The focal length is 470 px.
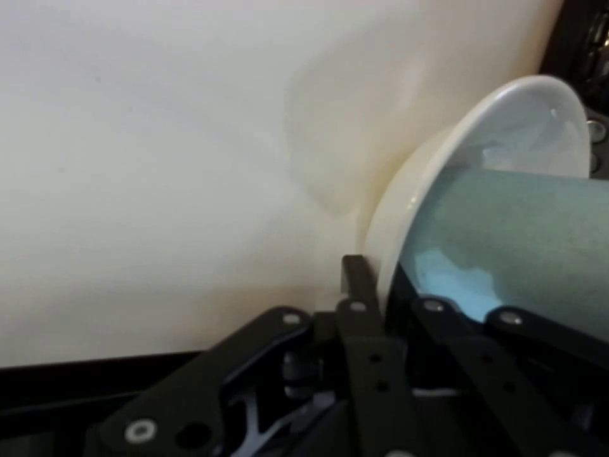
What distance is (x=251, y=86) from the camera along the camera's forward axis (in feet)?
0.44

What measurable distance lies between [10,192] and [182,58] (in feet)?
0.18

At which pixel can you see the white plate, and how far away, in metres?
(401,202), 0.151 metres

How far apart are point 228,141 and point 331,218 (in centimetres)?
5.3

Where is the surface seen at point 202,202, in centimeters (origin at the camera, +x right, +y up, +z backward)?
(-3.0, 0.8, -13.8)

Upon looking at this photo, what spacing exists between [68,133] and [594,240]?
138mm

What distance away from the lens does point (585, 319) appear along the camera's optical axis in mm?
125

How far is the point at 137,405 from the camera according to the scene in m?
0.09

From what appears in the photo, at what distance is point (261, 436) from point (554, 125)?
15.8cm

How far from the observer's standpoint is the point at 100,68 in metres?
0.11

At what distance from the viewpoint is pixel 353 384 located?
0.295 ft

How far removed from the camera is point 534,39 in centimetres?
21.0

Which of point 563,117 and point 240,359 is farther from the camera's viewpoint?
point 563,117

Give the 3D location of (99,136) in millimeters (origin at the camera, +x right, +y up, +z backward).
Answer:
(-51, 23, -114)

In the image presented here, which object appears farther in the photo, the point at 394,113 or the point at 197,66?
the point at 394,113

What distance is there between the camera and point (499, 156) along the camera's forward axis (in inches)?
7.75

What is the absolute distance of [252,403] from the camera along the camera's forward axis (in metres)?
0.10

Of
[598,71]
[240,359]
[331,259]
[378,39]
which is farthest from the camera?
[598,71]
